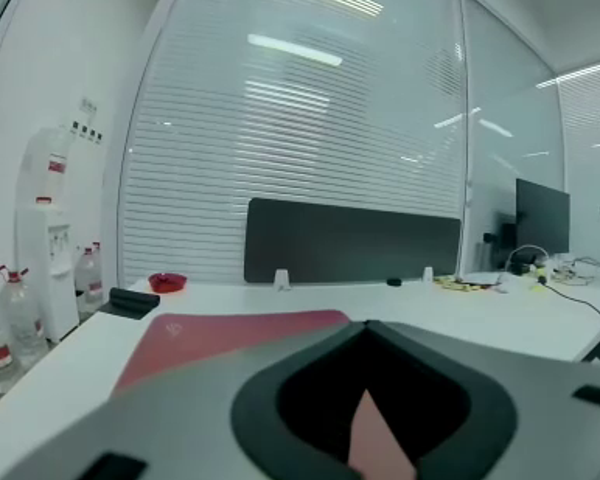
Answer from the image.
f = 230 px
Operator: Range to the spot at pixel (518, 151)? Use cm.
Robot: 88.7 cm.
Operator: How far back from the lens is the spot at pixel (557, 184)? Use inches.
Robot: 40.0 in.
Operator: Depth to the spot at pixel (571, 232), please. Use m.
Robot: 1.035 m.
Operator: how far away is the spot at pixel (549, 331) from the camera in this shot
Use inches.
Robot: 13.4 in.
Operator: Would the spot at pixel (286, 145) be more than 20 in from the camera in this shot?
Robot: Yes.
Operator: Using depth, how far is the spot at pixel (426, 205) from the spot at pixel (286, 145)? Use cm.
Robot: 57.3 cm.
